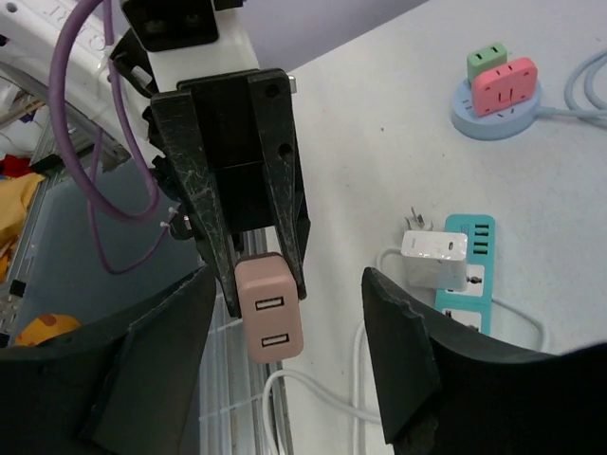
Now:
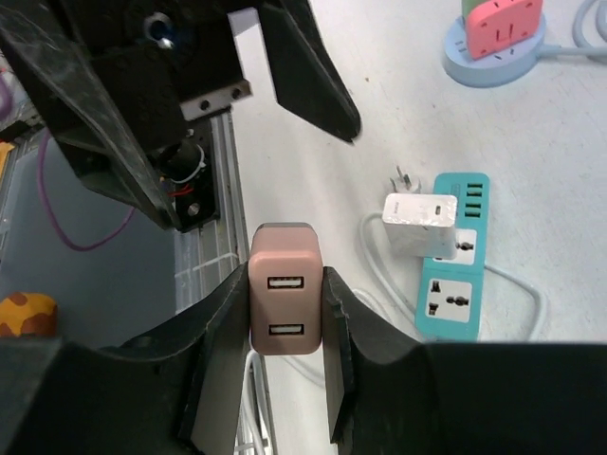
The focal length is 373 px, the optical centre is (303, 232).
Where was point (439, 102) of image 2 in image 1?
[448, 152]
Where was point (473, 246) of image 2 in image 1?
[482, 280]
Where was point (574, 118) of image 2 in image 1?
[569, 169]
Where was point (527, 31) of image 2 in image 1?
[525, 95]
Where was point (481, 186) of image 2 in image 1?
[487, 226]
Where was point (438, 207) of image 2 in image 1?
[451, 243]
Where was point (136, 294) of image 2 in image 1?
hidden
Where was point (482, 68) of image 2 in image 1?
[486, 124]
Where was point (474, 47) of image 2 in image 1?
[479, 106]
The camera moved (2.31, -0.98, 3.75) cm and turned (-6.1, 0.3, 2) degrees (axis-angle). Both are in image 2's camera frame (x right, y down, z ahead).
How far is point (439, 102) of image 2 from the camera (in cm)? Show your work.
In image 1: (448, 152)
Lens distortion: small
Corrected for the turn = (448, 152) rotated by (6.1, -0.3, -2) degrees = (446, 104)
Shift in x = 446 - 439 = 7 px, too small to triangulate
Estimated depth ~ 43.1 cm
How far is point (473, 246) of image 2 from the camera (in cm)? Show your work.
In image 1: (482, 280)
Lens distortion: small
Corrected for the turn = (482, 280) rotated by (6.1, -0.3, -2) degrees = (479, 234)
Shift in y = 234 - 246 = -12 px
Pixels from centre = 234 - 232 = 2 px
Depth = (focal length * move down - pixels from centre * move ahead) / shift = (373 * (-0.98) - 2 * 3.75) / (-12) = (-365.54 - 7.5) / (-12) = -373.04 / (-12) = 31.1 cm
